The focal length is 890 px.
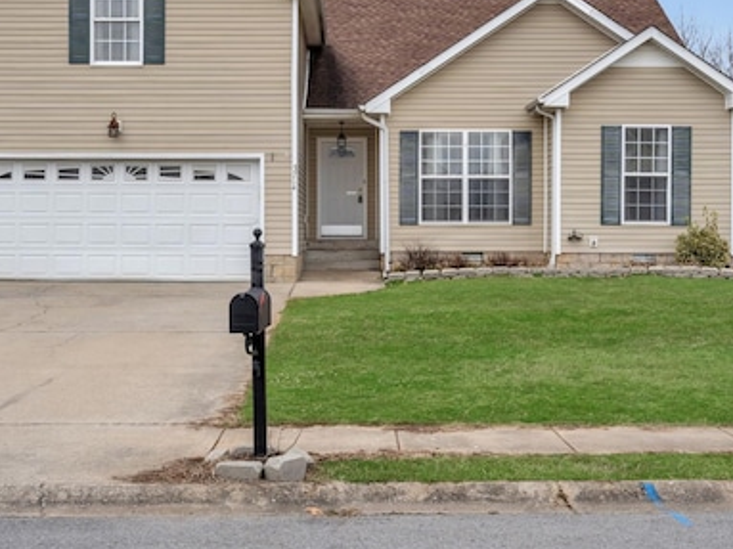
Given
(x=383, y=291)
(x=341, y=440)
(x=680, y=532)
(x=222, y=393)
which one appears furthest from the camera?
(x=383, y=291)

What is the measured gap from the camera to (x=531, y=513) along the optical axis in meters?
5.17

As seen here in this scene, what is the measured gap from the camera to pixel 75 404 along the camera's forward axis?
7.56 m

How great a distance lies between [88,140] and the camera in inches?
638

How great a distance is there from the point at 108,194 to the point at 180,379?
884 centimetres

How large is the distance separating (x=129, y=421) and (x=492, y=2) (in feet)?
61.0

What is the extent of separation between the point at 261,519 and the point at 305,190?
1433 centimetres

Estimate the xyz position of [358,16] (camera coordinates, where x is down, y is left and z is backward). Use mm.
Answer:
(-6656, 195, -22665)

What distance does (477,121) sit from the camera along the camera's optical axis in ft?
56.5

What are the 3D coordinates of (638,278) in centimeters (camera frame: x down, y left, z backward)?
(6, -452, -1504)

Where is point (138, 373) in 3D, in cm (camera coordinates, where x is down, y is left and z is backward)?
(98, 225, -878)

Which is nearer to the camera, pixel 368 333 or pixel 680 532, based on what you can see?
pixel 680 532

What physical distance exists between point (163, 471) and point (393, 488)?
1.47 metres

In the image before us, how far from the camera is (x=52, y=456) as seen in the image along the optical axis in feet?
19.7

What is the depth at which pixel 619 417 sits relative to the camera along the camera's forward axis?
6.97 meters

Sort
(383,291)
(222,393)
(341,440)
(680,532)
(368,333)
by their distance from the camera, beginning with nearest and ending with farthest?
1. (680,532)
2. (341,440)
3. (222,393)
4. (368,333)
5. (383,291)

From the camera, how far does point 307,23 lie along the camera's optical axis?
18.3 metres

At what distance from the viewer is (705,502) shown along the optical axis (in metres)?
5.37

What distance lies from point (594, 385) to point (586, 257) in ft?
29.7

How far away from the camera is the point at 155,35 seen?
1612cm

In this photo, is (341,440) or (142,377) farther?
(142,377)

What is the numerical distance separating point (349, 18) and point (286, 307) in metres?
11.9

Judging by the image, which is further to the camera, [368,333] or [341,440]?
[368,333]
